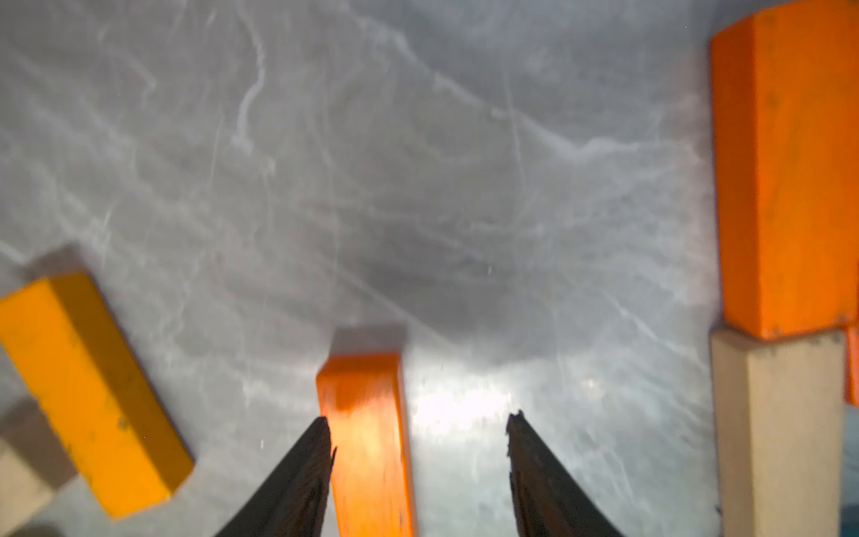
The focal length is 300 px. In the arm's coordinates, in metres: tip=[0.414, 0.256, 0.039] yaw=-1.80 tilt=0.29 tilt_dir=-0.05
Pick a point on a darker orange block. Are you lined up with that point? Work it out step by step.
Darker orange block: at (362, 394)
Spot straight below the gripper: (426, 385)
Error right in the image ≈ -0.022 m
Error up in the image ≈ 0.004 m
Image right, in the arm's axes = (cos(yaw), sin(yaw)) = (cos(-1.80), sin(-1.80)) = (-0.227, -0.974)
Image up, in the arm's axes = (-sin(yaw), cos(yaw)) = (0.974, -0.227)
Move = error right * image right + error up * image up = -0.022 * (-0.227, -0.974) + 0.004 * (0.974, -0.227) = (0.009, 0.021) m
Target = tip + move = (0.414, 0.256) + (0.009, 0.021) = (0.423, 0.277) m
Length of the move = sqrt(0.009^2 + 0.021^2) = 0.023 m
Lined up (within 0.02 m)? 0.023 >= 0.02, so no
